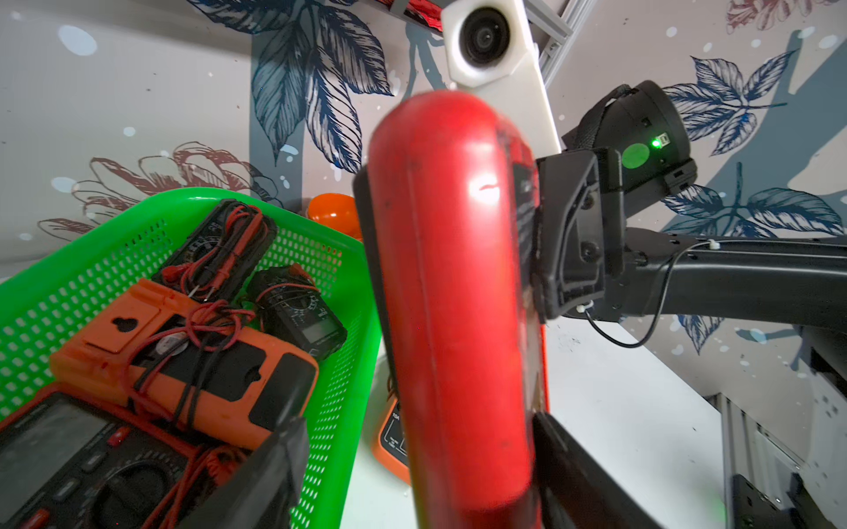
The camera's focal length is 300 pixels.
Which direction, left or right, would you tug the orange multimeter to get it nearer the middle of the image? right
In a right-to-left scan of the image, is the orange multimeter met after or before the midpoint? after
